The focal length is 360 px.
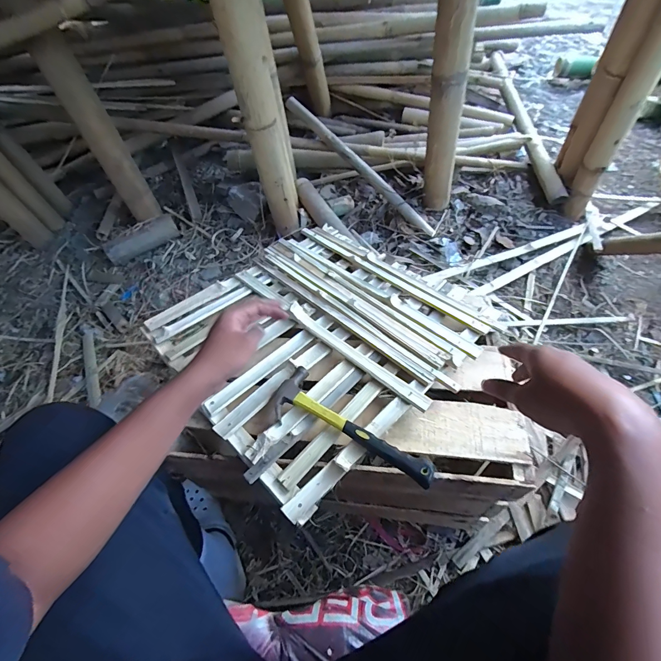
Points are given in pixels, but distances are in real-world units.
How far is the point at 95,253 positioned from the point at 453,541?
4.638 feet

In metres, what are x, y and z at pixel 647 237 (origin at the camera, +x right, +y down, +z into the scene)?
(0.797, -0.234, 0.899)

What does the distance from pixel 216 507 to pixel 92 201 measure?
1292mm

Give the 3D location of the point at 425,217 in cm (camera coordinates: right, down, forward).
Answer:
(35.0, -41.6, 132.3)

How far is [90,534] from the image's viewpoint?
0.367 metres

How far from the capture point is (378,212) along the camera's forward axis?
1320mm

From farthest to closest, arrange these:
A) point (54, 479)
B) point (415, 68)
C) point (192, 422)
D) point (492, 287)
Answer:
point (415, 68)
point (492, 287)
point (192, 422)
point (54, 479)

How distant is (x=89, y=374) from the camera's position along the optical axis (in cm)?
102.9

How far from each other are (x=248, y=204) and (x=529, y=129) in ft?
3.834

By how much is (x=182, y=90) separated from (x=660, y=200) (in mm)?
1892

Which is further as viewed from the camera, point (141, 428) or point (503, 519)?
point (503, 519)

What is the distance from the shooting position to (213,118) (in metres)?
1.528

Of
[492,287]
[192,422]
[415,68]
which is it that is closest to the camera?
[192,422]

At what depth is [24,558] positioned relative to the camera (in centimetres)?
33.4

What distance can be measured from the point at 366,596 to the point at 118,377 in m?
0.849

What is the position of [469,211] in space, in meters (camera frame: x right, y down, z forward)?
(0.508, -0.437, 1.310)

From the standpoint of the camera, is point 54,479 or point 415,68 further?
point 415,68

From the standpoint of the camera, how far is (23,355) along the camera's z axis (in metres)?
1.096

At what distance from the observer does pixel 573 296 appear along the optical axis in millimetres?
1097

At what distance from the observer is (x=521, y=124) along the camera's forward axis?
1.474m

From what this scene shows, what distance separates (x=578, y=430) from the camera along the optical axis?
291 millimetres

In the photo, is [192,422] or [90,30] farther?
[90,30]

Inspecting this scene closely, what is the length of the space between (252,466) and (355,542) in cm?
38.8
